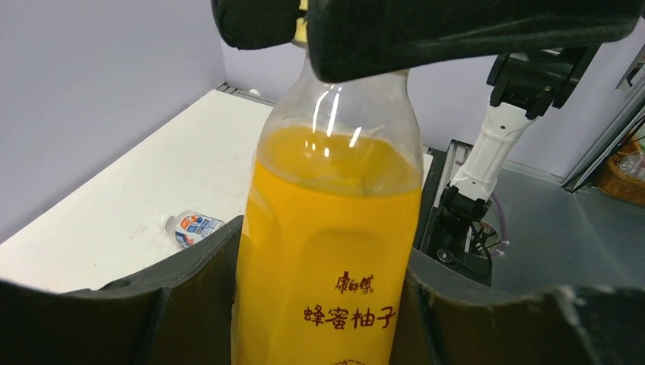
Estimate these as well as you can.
The arm's lateral step to align the jaws with the yellow bottle is 8 mm to the right.
